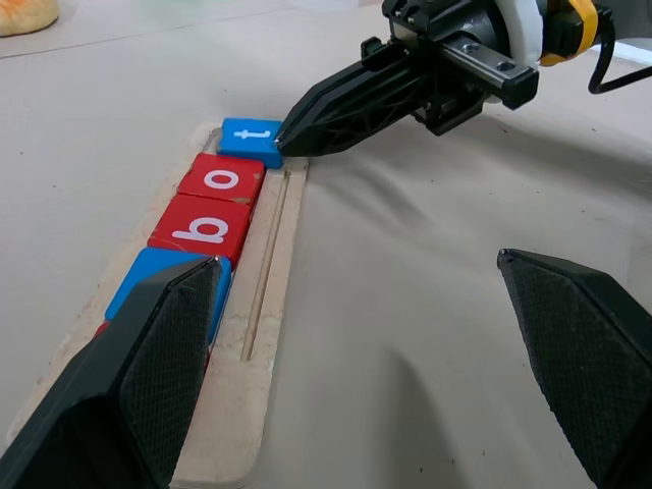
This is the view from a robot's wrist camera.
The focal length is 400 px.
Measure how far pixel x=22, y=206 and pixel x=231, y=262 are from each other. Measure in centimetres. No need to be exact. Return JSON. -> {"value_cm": 9}
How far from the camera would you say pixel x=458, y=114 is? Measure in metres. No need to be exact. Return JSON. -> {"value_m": 0.19}
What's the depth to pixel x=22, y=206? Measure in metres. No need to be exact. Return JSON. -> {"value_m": 0.16}
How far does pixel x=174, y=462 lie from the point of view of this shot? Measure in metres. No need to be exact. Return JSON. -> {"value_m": 0.07}
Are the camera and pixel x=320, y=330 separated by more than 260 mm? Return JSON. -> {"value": false}
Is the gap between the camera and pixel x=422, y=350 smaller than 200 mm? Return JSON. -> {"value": true}
